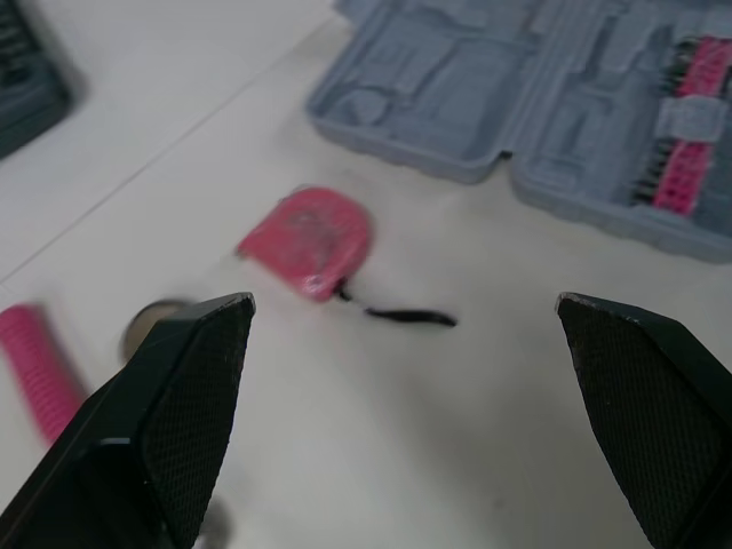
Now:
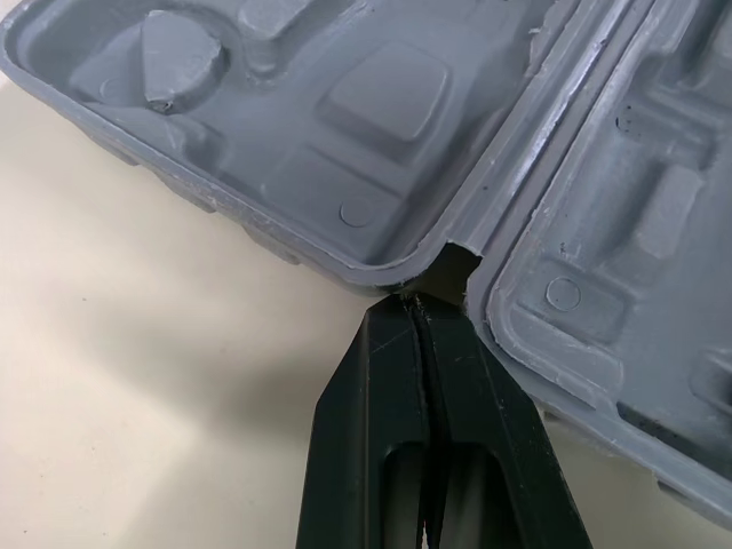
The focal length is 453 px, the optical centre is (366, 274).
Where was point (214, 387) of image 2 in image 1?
[484, 218]
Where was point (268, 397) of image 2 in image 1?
[506, 225]
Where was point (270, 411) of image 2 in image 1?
[507, 230]
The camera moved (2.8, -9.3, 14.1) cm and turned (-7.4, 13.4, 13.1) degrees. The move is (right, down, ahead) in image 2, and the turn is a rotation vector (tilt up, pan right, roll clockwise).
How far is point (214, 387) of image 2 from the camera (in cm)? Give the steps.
Same point in image 1: (484, 218)
Lens distortion: small
With the camera's turn undone = (484, 218) rotated by (7.4, -13.4, -13.1) degrees = (356, 147)
Parallax in y = 147 - 387 = -240 px
Pixels from centre = 147 - 274 = -127 px
Depth = (focal length * move down - pixels from centre * move ahead) / parallax = (453 * (-9.3) - (-127) * 14.1) / (-240) = (-4212.9 - (-1790.7)) / (-240) = -2422.2 / (-240) = 10.1 cm
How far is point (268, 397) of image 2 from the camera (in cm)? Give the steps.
Same point in image 1: (506, 225)
Lens distortion: small
With the camera's turn undone = (506, 225) rotated by (7.4, -13.4, -13.1) degrees = (378, 150)
Parallax in y = 150 - 397 = -247 px
Pixels from centre = 150 - 274 = -124 px
Depth = (focal length * move down - pixels from centre * move ahead) / parallax = (453 * (-9.3) - (-124) * 14.1) / (-247) = (-4212.9 - (-1748.4)) / (-247) = -2464.5 / (-247) = 10.0 cm
